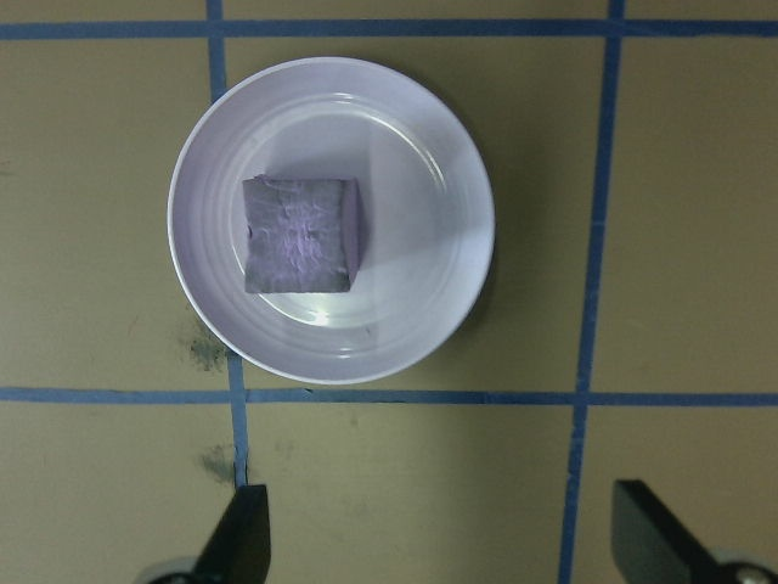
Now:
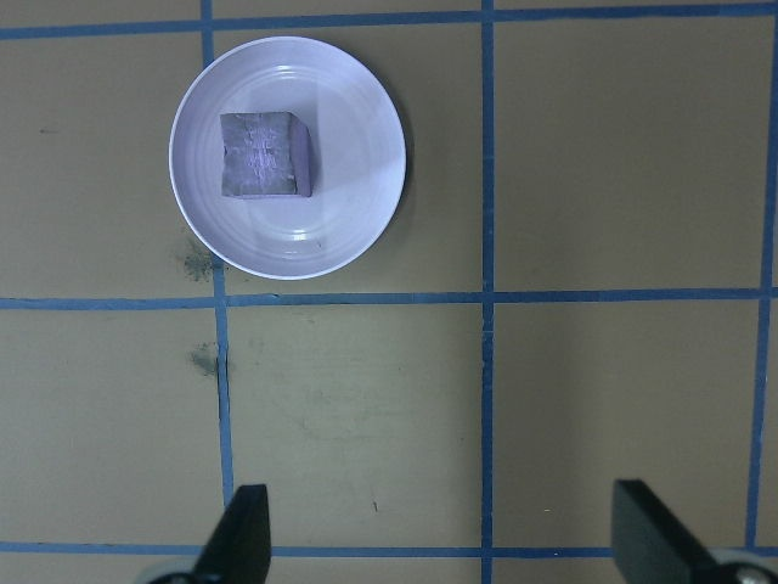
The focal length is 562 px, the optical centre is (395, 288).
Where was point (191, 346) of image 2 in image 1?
[201, 448]
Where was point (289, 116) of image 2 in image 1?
[341, 184]
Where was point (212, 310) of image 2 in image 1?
[227, 407]
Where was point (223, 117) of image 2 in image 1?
[247, 183]
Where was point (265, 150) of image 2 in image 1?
[306, 232]
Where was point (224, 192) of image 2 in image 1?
[248, 288]
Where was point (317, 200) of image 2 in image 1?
[367, 276]
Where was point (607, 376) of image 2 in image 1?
[719, 493]
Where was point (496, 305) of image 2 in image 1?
[591, 408]
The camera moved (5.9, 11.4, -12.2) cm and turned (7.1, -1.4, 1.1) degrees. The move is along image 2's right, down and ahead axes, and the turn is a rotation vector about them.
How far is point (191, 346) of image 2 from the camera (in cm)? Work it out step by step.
In image 1: (201, 448)
Lens distortion: small
Corrected for the turn = (201, 448) rotated by (-7.1, 1.4, -1.1) degrees = (212, 529)
Parallax in y = 529 - 346 = 183 px
Pixels from centre = 529 - 288 = 241 px
Depth = (focal length * move down - pixels from centre * move ahead) / parallax = (562 * 11.4 - 241 * (-12.2)) / 183 = (6406.8 - (-2940.2)) / 183 = 9347 / 183 = 51.1 cm
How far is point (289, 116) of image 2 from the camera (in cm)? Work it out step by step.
In image 1: (341, 184)
Lens distortion: small
Corrected for the turn = (341, 184) rotated by (-7.1, 1.4, -1.1) degrees = (354, 256)
Parallax in y = 256 - 116 = 140 px
Pixels from centre = 256 - 288 = -32 px
Depth = (focal length * move down - pixels from centre * move ahead) / parallax = (562 * 11.4 - (-32) * (-12.2)) / 140 = (6406.8 - 390.4) / 140 = 6016.4 / 140 = 43.0 cm
